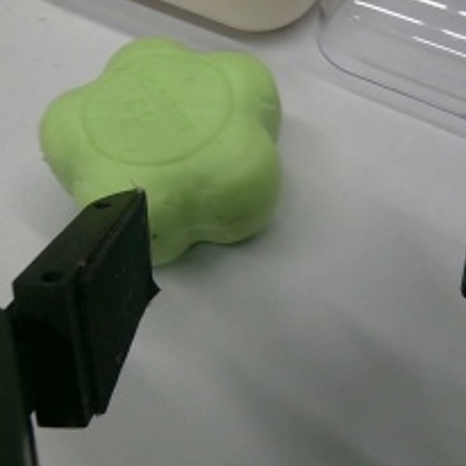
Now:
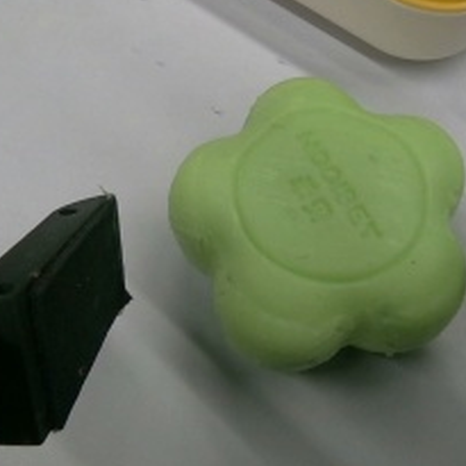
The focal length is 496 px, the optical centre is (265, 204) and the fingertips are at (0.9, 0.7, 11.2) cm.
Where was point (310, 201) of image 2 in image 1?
[140, 114]
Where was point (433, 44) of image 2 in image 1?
[270, 12]
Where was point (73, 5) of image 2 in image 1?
out of view
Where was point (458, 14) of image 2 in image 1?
out of view
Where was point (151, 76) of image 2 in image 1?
[48, 75]
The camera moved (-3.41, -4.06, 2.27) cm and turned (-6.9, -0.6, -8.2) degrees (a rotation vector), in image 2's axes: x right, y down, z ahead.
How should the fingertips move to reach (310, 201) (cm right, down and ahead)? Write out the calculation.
Same point in image 1: (140, 114)
Lens distortion: small
With the camera's turn undone = (140, 114) rotated by (6.9, 0.6, 8.2) degrees = (160, 34)
Shift in y = 34 - 201 = -167 px
Pixels from centre = 34 - 204 = -170 px
Depth = (focal length * move down - pixels from centre * move ahead) / shift = (496 * (-4.06) - (-170) * 2.27) / (-167) = (-2013.76 - (-385.9)) / (-167) = -1627.86 / (-167) = 9.7 cm
Right of the camera = (x - centre x) * depth / focal length = (310 - 265) * 9.7 / 496 = 0.9 cm
Down from the camera = (y - centre y) * depth / focal length = (201 - 204) * 9.7 / 496 = -0.1 cm
From the fingertips = (right, down, depth) - fingertips = (0.9, -0.1, 9.7) - (0.9, 0.7, 11.2) = (0.0, -0.8, -1.5) cm
Would closing now pinch that exact spot? maybe
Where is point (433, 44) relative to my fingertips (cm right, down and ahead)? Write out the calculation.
Same point in image 1: (270, 12)
Lens distortion: small
With the camera's turn undone = (270, 12) rotated by (6.9, 0.6, 8.2) degrees = (309, -57)
Shift in x = 309 - 433 = -124 px
Pixels from centre = 309 - 265 = 44 px
Depth = (focal length * move right - pixels from centre * move ahead) / shift = (496 * (-3.41) - 44 * 2.27) / (-124) = (-1691.36 - 99.88) / (-124) = -1791.24 / (-124) = 14.4 cm
Right of the camera = (x - centre x) * depth / focal length = (433 - 265) * 14.4 / 496 = 4.9 cm
Down from the camera = (y - centre y) * depth / focal length = (44 - 204) * 14.4 / 496 = -4.6 cm
From the fingertips = (right, down, depth) - fingertips = (4.9, -4.6, 14.4) - (0.9, 0.7, 11.2) = (4.0, -5.3, 3.2) cm
Would closing now pinch that exact spot? no
